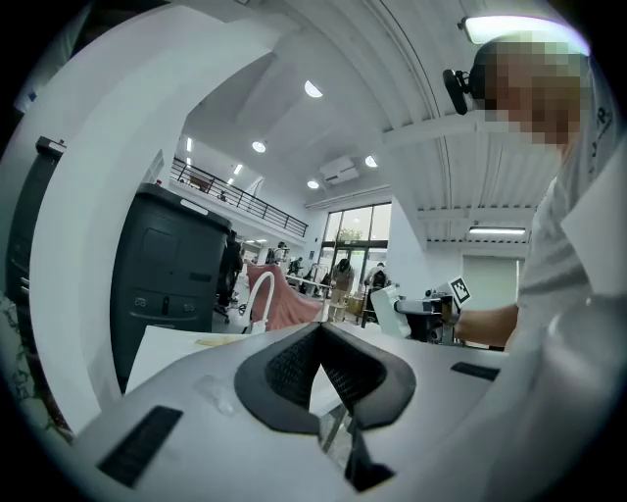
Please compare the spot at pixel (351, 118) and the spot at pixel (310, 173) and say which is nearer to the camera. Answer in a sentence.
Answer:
The spot at pixel (351, 118) is in front.
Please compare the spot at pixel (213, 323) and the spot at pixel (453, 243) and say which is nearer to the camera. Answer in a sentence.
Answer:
The spot at pixel (213, 323) is in front.
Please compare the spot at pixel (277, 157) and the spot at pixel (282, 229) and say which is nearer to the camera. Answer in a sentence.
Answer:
The spot at pixel (277, 157) is in front.
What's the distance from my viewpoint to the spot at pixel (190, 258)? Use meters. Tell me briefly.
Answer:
About 0.56 meters.
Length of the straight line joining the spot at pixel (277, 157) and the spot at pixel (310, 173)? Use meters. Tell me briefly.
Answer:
Looks like 1.51 meters.
